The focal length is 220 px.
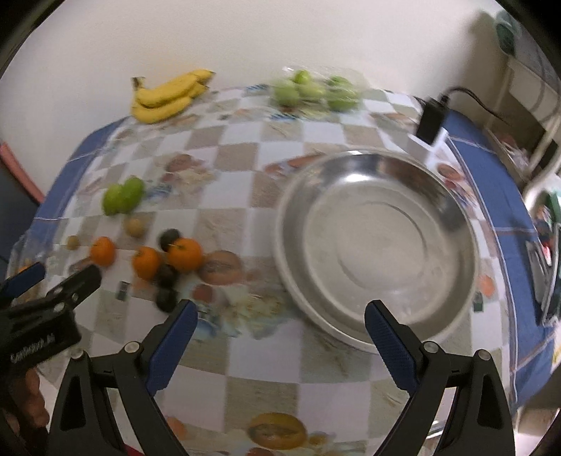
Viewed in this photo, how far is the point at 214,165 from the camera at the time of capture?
0.301 meters

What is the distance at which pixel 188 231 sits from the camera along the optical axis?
0.811ft

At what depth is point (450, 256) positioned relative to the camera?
0.198 meters

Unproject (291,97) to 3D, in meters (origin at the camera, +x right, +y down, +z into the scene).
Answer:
(0.020, -0.242, 0.350)

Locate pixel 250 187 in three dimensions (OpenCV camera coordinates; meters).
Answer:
(-0.038, -0.052, 0.273)

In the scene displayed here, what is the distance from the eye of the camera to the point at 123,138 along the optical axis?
1.335 feet

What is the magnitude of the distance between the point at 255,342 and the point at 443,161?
15.55 inches

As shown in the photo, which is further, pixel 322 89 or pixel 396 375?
pixel 322 89

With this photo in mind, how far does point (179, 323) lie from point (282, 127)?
331 millimetres

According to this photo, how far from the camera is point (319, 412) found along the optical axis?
13.8 cm

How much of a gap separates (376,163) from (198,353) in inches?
11.80

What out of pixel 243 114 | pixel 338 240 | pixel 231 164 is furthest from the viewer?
pixel 243 114

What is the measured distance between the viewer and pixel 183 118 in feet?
1.307

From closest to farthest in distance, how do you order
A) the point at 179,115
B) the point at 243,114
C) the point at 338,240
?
the point at 338,240
the point at 243,114
the point at 179,115

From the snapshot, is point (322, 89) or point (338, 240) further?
point (322, 89)

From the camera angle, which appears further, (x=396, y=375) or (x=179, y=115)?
(x=179, y=115)

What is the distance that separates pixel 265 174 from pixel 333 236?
0.402 ft

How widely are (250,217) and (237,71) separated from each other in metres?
0.420

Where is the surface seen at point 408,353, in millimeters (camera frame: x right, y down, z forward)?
(48, 46, 61)

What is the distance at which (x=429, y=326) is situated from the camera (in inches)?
6.16

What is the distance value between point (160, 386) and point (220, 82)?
591mm

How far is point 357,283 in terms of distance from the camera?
0.200 metres

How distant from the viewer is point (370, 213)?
0.241 meters
